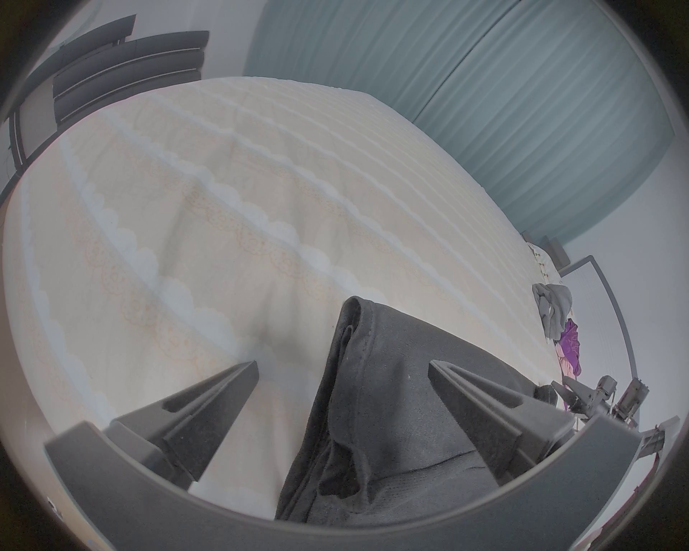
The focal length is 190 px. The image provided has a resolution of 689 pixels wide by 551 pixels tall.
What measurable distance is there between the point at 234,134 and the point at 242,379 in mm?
242

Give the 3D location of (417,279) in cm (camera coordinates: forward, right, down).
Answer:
(18.3, 7.6, 0.2)

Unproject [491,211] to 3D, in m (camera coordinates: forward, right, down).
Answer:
(0.642, 0.637, -0.283)

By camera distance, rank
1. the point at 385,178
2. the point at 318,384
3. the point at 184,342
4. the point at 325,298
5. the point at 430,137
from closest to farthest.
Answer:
the point at 184,342, the point at 318,384, the point at 325,298, the point at 385,178, the point at 430,137

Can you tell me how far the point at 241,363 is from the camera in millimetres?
86

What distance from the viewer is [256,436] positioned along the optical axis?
71 millimetres

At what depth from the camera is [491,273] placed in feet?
0.974

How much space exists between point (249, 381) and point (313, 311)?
56 mm

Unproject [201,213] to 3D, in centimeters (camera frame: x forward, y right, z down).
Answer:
(10.8, -10.0, -4.5)

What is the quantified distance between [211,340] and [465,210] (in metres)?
0.520

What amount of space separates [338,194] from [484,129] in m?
1.488

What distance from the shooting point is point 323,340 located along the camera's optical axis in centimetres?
11.3

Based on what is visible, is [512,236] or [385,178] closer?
[385,178]

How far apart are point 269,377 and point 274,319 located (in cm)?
3.4

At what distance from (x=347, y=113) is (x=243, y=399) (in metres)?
0.543

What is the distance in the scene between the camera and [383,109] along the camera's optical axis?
0.656 metres

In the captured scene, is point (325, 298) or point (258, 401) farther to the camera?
point (325, 298)

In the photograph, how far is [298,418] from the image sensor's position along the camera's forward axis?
8.6 cm

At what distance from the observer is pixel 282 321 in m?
0.107

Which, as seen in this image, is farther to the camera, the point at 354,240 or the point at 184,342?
the point at 354,240

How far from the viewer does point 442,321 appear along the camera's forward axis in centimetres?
17.4

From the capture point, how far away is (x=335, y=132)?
0.264m

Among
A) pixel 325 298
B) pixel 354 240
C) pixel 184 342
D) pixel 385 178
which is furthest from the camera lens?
pixel 385 178
